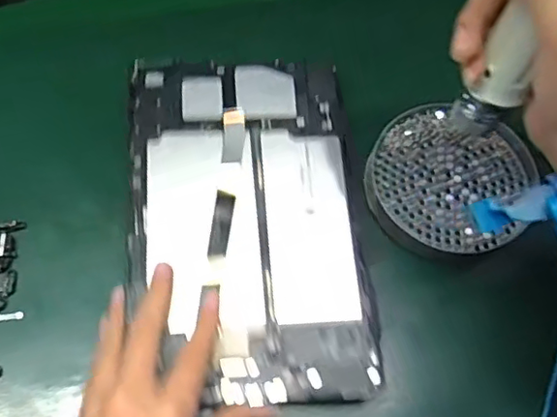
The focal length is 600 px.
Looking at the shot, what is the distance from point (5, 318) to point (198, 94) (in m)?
0.202

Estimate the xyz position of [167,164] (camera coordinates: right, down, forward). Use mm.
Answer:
(-76, -29, 404)

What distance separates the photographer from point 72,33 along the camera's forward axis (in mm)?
474

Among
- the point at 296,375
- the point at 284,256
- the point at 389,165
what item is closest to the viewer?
the point at 296,375

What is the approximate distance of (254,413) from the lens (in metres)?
0.343

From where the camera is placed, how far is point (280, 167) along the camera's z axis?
41.4 centimetres

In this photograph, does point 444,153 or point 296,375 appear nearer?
point 296,375

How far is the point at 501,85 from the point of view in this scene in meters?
0.317

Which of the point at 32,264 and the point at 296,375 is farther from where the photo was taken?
the point at 32,264

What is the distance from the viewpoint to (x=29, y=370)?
0.361 metres

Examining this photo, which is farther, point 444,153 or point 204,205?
point 444,153

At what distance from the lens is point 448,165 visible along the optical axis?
44.2cm

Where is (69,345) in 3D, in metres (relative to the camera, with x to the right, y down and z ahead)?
(-0.134, 0.088, 0.369)

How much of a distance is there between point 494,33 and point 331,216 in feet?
0.478

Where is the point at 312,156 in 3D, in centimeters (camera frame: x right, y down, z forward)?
(2.2, -3.5, 41.8)

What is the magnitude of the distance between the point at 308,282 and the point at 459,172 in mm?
145

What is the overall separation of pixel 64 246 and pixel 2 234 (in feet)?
0.139

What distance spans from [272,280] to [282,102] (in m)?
0.132

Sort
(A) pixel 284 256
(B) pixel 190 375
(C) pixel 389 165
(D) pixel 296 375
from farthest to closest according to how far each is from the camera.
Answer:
(C) pixel 389 165 > (A) pixel 284 256 > (D) pixel 296 375 > (B) pixel 190 375

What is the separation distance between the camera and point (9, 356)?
36.2 cm

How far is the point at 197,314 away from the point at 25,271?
4.85 inches

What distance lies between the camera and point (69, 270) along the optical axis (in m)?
0.390

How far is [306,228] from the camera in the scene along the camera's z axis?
39.6cm
